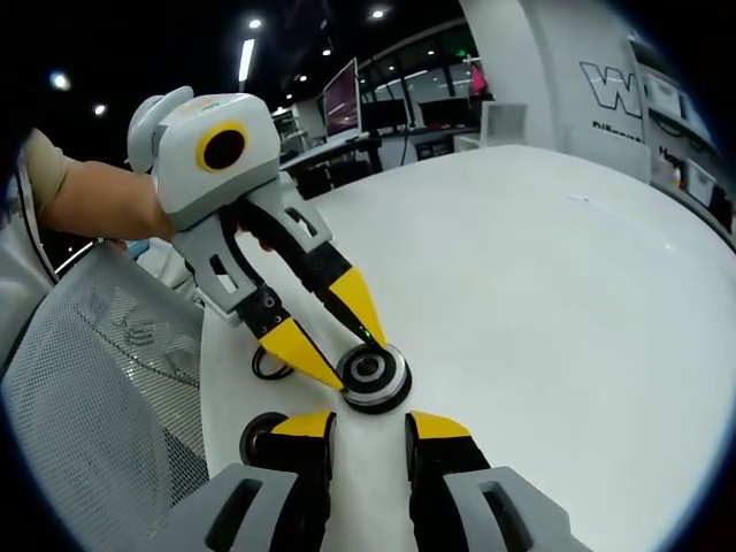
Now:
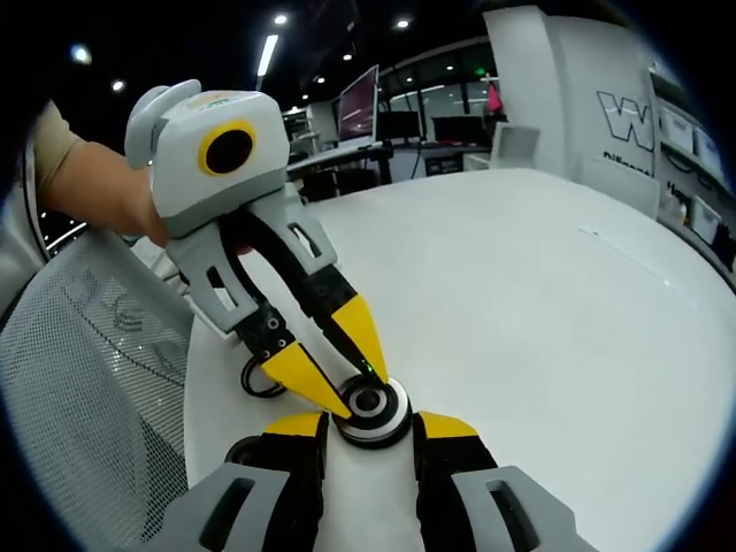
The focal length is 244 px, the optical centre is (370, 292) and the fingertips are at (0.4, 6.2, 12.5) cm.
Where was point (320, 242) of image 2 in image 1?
[315, 222]
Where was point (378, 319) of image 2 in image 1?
[374, 294]
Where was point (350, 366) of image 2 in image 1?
[349, 333]
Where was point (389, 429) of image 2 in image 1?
[388, 392]
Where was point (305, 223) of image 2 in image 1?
[301, 207]
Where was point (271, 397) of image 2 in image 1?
[281, 378]
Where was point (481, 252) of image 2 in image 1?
[470, 226]
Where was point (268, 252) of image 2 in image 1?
[267, 236]
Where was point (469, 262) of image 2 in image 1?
[459, 236]
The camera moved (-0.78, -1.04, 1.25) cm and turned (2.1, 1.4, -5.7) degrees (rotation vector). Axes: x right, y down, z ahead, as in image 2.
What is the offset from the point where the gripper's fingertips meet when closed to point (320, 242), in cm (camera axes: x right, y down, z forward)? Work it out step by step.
Same point in image 1: (315, 222)
Lens distortion: too large to triangulate
Depth by eye ≈ 13.1 cm
Right of the camera ≈ -2.8 cm
Down from the camera ≈ -2.8 cm
From the fingertips = (right, down, depth) - fingertips = (-2.8, -2.8, 13.1) - (0.4, 6.2, 12.5) = (-3.2, -9.0, 0.6) cm
If I closed now, would that point be between the fingertips? no
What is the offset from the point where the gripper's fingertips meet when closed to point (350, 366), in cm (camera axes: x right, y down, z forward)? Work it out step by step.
Same point in image 1: (349, 333)
Lens distortion: too large to triangulate
Depth by eye ≈ 16.3 cm
Right of the camera ≈ -1.4 cm
Down from the camera ≈ 5.1 cm
From the fingertips = (right, down, depth) - fingertips = (-1.4, 5.1, 16.3) - (0.4, 6.2, 12.5) = (-1.8, -1.1, 3.8) cm
If I closed now, would that point be between the fingertips? no
